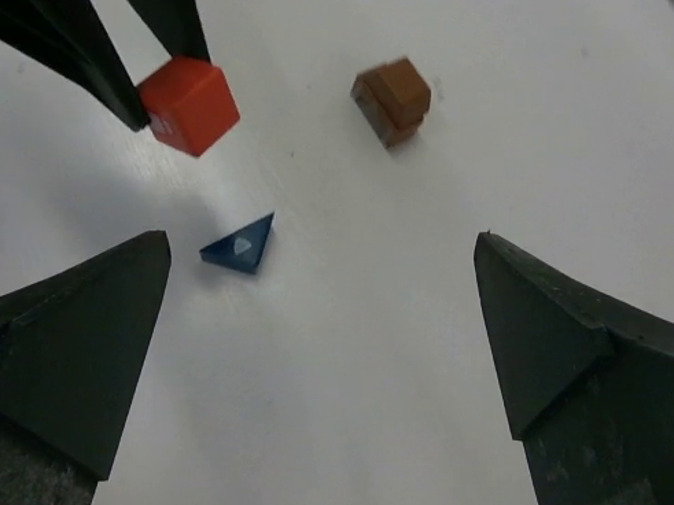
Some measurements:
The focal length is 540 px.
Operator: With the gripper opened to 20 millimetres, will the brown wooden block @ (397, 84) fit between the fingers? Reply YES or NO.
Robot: NO.
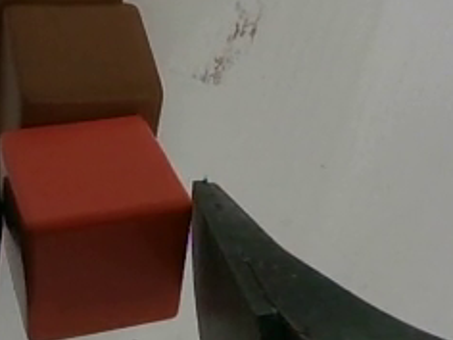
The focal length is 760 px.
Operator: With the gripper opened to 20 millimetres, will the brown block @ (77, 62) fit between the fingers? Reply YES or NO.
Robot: NO.
